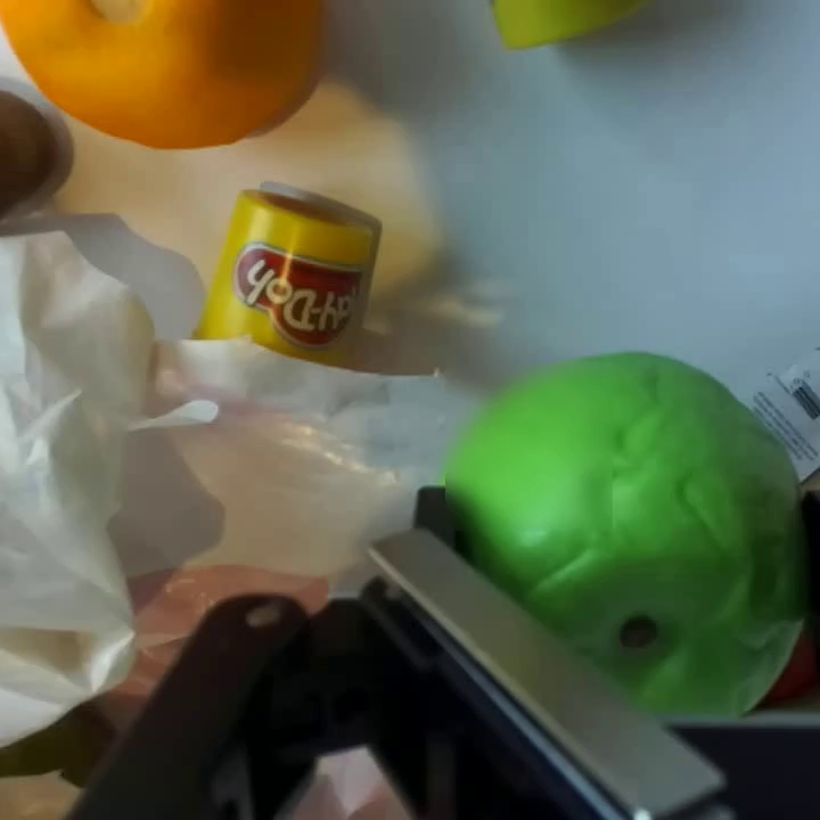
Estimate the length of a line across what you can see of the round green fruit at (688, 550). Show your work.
Real span ≈ 6.8 cm
Opposite edges: (503, 395), (796, 641)
Span in the image = sqrt((796 - 503)^2 + (641 - 395)^2) = 383 px
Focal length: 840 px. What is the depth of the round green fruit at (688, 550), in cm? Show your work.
Depth = focal length * real span / span in the image = 840 * 6.8 / 383 = 14.9 cm
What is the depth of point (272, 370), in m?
0.208
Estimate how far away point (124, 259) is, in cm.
26.8
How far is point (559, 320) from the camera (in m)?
0.260
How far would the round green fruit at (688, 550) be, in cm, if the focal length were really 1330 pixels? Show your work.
Depth = focal length * real span / span in the image = 1330 * 6.8 / 383 = 23.6 cm
